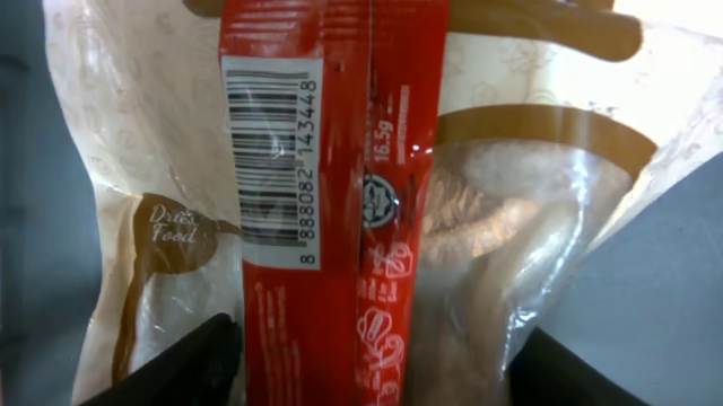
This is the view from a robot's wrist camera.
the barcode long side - 3.5 cm.
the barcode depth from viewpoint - 6.0 cm.
